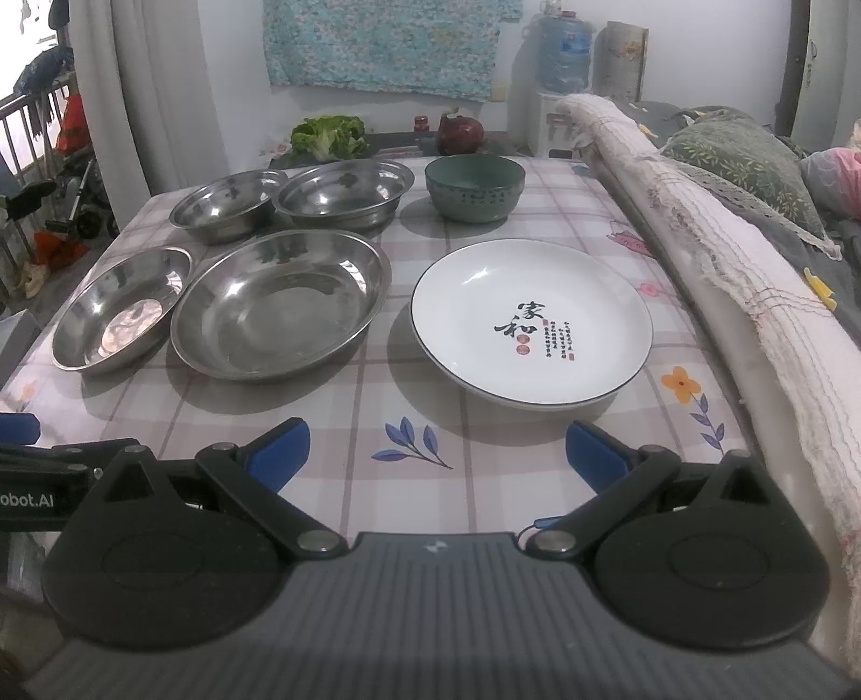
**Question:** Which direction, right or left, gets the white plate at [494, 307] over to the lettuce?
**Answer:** left

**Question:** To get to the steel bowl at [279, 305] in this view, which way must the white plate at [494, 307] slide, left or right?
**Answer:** left

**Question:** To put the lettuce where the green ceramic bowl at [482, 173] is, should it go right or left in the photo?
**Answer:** right

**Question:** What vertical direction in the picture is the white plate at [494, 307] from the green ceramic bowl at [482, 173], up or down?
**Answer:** down

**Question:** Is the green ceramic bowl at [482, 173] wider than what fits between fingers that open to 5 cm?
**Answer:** yes

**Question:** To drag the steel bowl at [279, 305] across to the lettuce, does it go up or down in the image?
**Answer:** up

